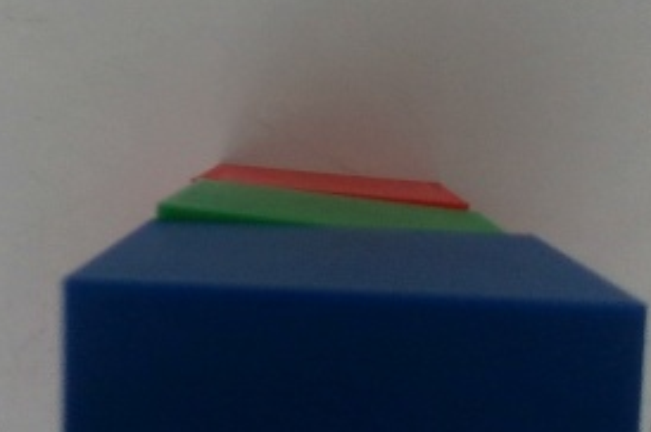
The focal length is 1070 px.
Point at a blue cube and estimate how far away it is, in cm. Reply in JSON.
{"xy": [355, 392], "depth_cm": 10.4}
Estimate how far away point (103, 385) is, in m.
0.10
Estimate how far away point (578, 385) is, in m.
0.11
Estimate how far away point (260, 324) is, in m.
0.10
